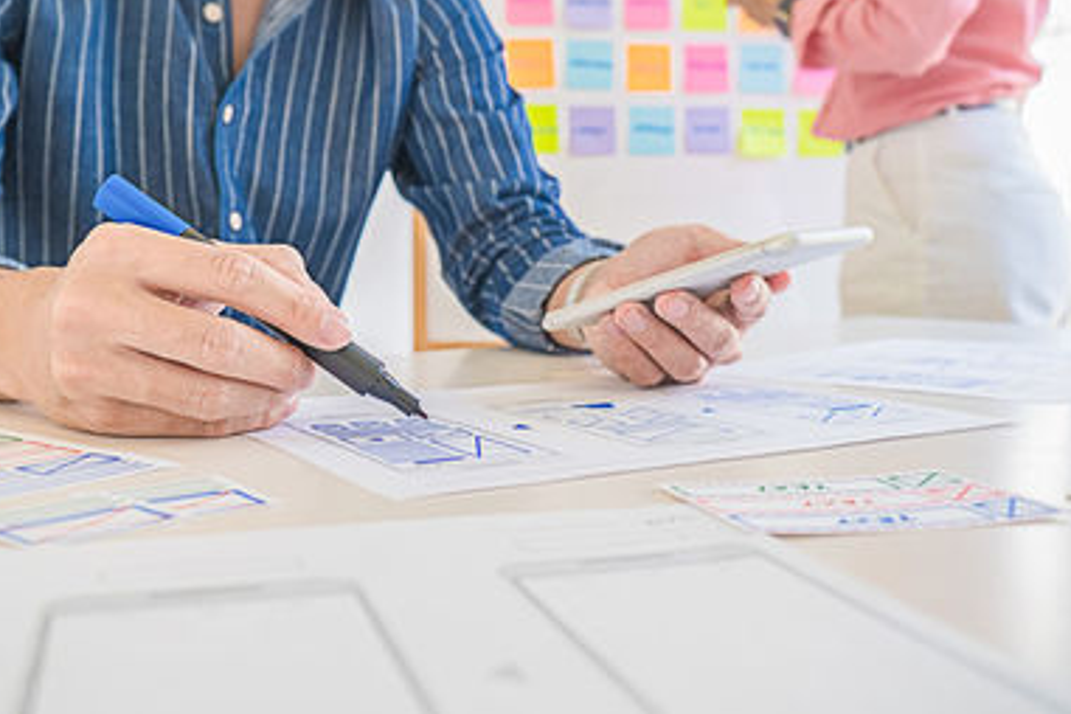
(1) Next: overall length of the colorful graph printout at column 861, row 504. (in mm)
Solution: 117 mm
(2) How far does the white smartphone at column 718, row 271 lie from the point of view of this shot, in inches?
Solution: 26.3 in
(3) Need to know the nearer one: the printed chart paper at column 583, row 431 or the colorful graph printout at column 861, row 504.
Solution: The colorful graph printout
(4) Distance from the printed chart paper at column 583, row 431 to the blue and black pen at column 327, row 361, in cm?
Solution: 9.8 cm
